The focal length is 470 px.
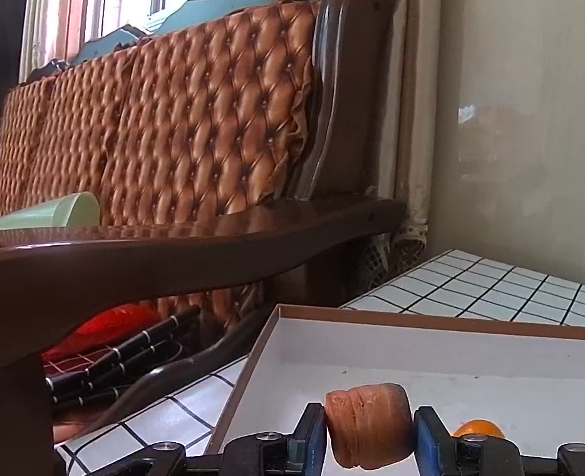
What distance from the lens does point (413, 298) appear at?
18.16 inches

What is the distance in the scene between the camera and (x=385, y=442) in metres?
0.125

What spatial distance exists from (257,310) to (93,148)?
0.586 metres

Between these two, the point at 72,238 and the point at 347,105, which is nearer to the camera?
the point at 72,238

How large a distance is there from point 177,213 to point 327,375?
435mm

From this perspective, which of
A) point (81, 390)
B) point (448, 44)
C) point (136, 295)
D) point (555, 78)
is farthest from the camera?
point (448, 44)

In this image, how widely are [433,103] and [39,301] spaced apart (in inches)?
22.09

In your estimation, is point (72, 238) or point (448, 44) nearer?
point (72, 238)

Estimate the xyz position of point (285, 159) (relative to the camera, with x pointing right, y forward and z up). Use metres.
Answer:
(-0.010, 0.580, 0.097)

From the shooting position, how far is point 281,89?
590mm

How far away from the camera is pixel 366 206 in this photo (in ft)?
1.838

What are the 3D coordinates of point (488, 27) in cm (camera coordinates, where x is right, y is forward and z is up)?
(26.3, 58.0, 31.0)

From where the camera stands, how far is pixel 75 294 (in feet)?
0.948

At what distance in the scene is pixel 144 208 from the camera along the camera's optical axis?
2.450 ft

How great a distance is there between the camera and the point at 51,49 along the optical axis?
1496 millimetres

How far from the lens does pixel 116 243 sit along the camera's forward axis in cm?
31.6

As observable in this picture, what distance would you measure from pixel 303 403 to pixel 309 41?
0.464 metres

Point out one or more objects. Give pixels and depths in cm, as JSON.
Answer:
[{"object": "reddish-brown wrinkled fruit", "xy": [367, 424], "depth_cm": 12.7}]
